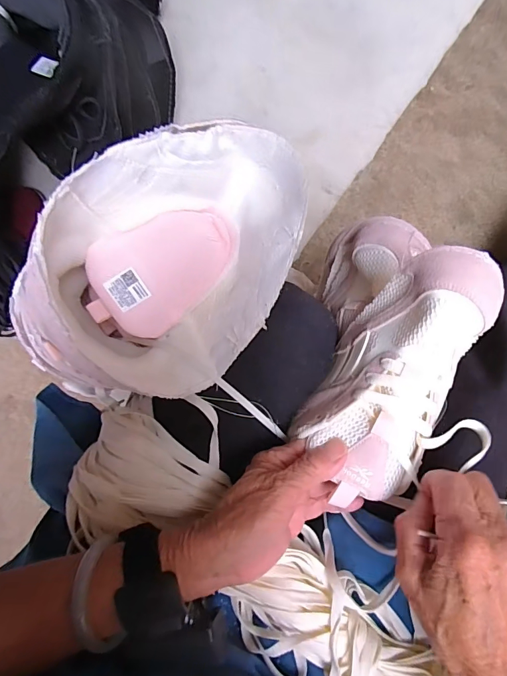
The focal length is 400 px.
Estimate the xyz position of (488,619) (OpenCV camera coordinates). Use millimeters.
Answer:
(127, 152, 188)

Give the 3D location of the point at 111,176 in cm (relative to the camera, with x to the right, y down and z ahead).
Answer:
(-9.0, -10.4, 28.7)

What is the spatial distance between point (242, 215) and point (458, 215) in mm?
503

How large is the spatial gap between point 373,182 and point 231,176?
45.1 centimetres

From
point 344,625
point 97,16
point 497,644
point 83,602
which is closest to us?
point 497,644

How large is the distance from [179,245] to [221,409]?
12.6 cm

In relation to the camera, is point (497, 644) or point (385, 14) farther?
point (385, 14)

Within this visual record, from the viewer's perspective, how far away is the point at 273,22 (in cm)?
67.1

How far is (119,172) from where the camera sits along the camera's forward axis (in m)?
0.287

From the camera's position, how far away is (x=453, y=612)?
195 millimetres

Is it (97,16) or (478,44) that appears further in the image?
(478,44)

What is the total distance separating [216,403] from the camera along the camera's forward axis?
0.309m

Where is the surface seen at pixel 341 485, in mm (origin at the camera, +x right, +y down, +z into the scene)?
(64, 107, 270)

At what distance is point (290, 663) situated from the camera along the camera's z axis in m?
0.284

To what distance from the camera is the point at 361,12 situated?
0.658 metres

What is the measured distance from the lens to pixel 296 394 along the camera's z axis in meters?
0.317

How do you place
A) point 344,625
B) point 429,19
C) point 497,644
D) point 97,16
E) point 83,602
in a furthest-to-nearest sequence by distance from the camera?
point 429,19, point 97,16, point 344,625, point 83,602, point 497,644

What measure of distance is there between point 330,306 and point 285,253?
0.125m

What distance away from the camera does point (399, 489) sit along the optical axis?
272 millimetres

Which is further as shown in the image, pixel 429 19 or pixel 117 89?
pixel 429 19

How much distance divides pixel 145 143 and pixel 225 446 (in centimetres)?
21.4

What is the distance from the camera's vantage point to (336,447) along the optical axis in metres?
0.267

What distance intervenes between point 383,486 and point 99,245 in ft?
0.884
